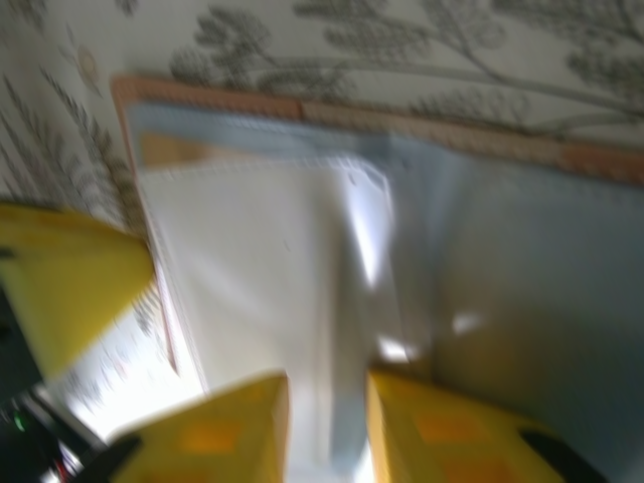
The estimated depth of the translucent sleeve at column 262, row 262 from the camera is 9.2 cm.
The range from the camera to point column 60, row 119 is 12.9 cm.
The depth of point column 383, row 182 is 6.8 cm.
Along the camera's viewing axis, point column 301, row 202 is 7.9 cm out.
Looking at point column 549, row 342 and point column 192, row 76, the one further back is point column 192, row 76.
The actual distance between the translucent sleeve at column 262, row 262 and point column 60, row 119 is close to 9.4 cm.
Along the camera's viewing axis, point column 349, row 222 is 7.6 cm out.
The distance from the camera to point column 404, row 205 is 6.9 cm.
